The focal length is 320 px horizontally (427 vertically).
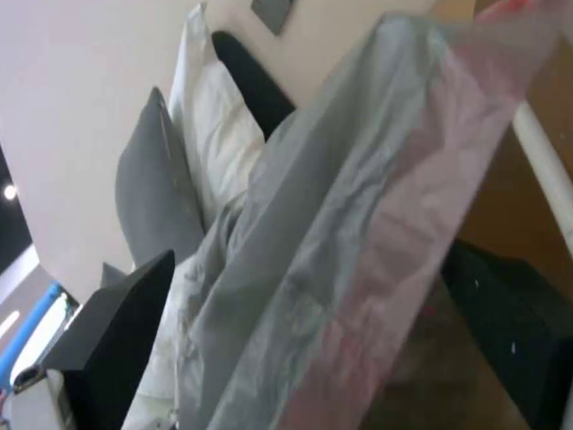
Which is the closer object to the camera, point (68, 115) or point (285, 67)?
point (285, 67)

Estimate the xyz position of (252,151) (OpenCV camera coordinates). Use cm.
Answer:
(-8.4, -11.7, 78.5)

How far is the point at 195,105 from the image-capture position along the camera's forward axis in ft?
2.70

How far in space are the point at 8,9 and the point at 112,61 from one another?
22.07 inches

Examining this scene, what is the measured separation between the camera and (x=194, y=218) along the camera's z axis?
76.6 centimetres

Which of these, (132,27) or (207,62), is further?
(132,27)

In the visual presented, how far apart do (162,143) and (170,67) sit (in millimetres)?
378

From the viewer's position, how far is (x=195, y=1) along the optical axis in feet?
2.89

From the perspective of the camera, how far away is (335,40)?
0.76m

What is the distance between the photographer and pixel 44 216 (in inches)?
90.69

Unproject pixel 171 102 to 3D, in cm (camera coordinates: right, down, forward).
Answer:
(-30.8, -22.5, 83.9)

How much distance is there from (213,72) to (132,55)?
1.476 ft

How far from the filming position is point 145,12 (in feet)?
3.18

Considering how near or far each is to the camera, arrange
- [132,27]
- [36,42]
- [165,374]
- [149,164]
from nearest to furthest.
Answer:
[165,374]
[149,164]
[132,27]
[36,42]

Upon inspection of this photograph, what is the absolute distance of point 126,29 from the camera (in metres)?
1.04

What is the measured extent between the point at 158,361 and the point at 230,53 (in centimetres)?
63.9

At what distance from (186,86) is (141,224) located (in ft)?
0.95

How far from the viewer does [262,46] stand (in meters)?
0.86

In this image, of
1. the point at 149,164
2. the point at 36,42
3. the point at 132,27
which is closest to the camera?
the point at 149,164

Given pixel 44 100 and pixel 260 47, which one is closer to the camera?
pixel 260 47

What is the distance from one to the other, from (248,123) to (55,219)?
2178 millimetres

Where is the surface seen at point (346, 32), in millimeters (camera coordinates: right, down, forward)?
(138, -318, 739)

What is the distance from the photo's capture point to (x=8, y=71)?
1.54 m
